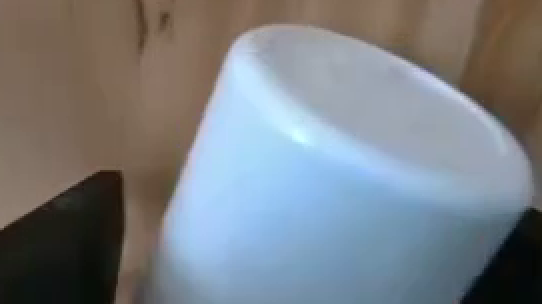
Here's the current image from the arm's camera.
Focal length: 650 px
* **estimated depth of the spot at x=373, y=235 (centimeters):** 7.2
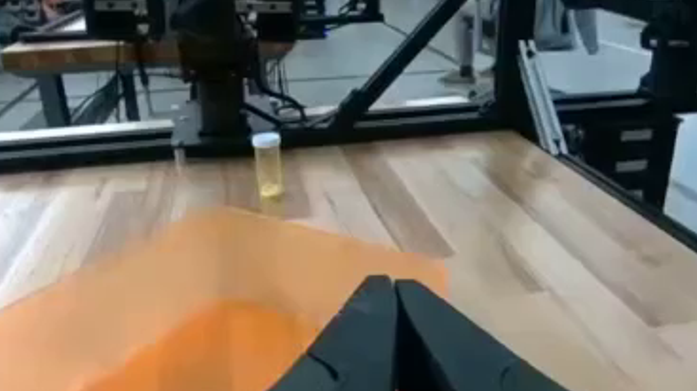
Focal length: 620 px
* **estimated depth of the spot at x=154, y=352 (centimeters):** 39.7
